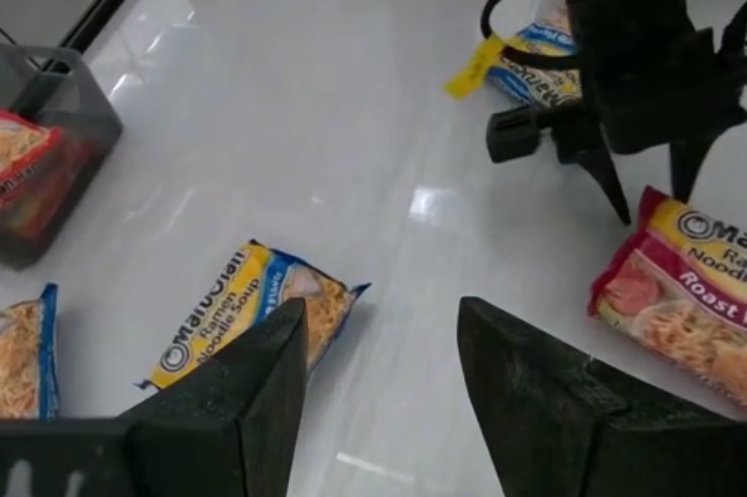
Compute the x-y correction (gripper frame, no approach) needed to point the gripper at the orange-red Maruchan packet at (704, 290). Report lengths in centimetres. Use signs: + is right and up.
[19.8, -6.5]
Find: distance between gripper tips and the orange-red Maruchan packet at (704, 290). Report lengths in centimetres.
26.0
